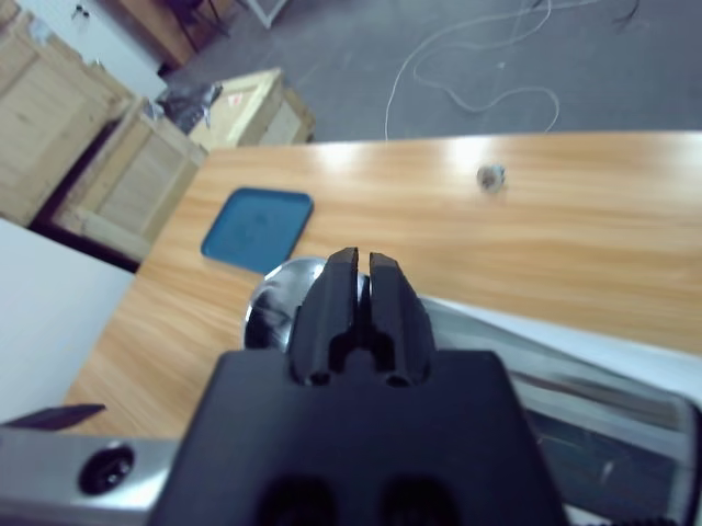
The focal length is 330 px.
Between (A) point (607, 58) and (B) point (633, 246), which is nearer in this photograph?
(B) point (633, 246)

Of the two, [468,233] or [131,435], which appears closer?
[468,233]

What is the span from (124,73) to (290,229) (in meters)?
3.83

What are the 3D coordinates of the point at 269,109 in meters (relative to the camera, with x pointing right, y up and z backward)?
(-0.342, 0.639, -1.229)

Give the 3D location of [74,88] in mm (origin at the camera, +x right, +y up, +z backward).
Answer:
(-1039, 691, -1146)

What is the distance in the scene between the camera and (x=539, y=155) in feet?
1.40

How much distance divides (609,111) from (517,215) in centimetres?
123.1

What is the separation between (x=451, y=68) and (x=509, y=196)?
1643mm

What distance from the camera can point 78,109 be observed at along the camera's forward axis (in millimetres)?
1158

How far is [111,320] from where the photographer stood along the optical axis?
721 millimetres

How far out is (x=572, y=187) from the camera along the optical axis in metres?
0.39

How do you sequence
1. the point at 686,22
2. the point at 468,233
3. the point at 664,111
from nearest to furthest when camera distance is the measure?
the point at 468,233, the point at 664,111, the point at 686,22

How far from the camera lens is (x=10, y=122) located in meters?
0.99

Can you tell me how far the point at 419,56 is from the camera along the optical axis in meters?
1.86

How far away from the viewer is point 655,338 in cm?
29.5

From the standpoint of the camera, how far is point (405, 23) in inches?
81.14

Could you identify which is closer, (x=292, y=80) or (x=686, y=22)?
(x=686, y=22)

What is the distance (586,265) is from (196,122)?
1.48 metres

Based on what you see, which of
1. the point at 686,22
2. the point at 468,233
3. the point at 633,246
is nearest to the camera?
the point at 633,246

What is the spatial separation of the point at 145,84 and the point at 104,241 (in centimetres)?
338.3

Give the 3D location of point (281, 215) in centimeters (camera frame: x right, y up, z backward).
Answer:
(-14.5, 11.6, -60.4)

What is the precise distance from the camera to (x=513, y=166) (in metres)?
0.43

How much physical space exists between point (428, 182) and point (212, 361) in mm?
445
